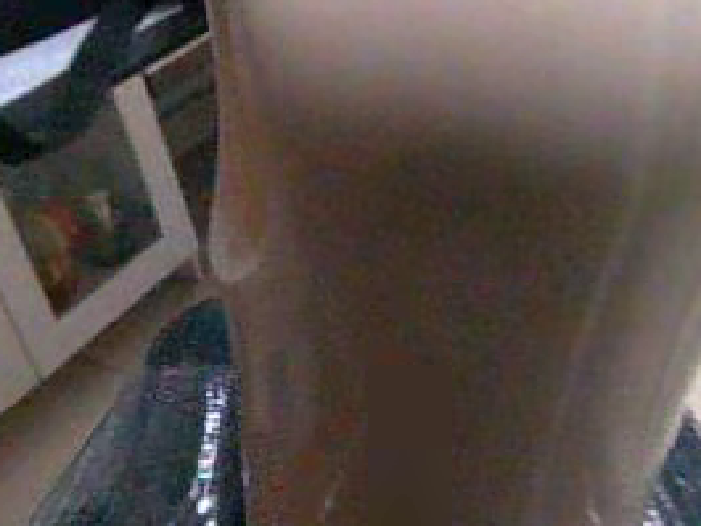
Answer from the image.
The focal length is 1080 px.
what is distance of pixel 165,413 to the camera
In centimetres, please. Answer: ~6.9 centimetres.
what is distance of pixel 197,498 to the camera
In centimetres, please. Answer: ~6.2 centimetres.
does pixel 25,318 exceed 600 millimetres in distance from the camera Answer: Yes.
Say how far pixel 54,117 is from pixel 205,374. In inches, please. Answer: ~18.1 inches.
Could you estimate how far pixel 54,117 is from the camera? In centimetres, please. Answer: ~50.4 centimetres.
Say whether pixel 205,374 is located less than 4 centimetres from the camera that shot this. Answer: No.
